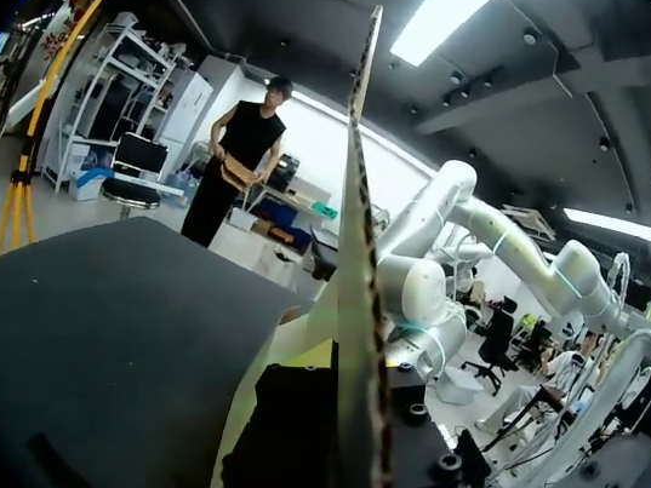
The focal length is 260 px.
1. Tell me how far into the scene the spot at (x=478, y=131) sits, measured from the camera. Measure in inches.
135.2 inches, roughly.
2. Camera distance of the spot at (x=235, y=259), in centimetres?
Maybe 275.5 centimetres.
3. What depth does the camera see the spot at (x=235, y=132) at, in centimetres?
About 152.2 centimetres.
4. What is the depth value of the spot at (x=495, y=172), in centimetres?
I'd estimate 438.5 centimetres.
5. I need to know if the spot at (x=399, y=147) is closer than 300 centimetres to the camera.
No
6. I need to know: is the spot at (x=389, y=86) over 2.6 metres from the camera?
Yes
